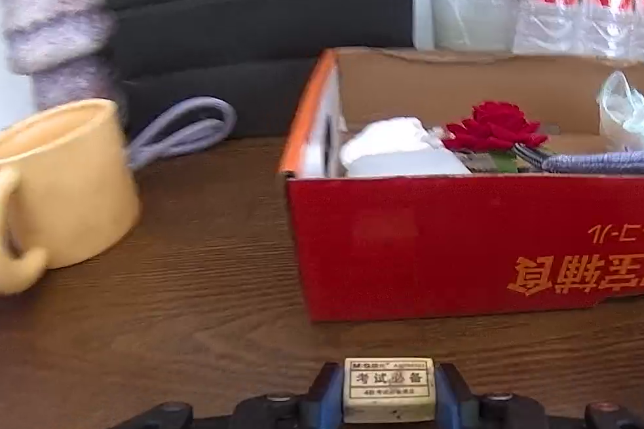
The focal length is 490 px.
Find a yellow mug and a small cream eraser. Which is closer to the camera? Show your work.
Yellow mug: at (66, 190), depth ≈ 23.3 cm
Small cream eraser: at (389, 389), depth ≈ 13.6 cm
Compare the depths: 13.6 < 23.3
Closer: small cream eraser
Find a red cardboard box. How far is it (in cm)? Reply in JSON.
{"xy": [460, 247], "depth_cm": 19.0}
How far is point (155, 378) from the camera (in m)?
0.187
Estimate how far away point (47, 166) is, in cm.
21.8
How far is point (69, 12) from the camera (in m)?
0.333
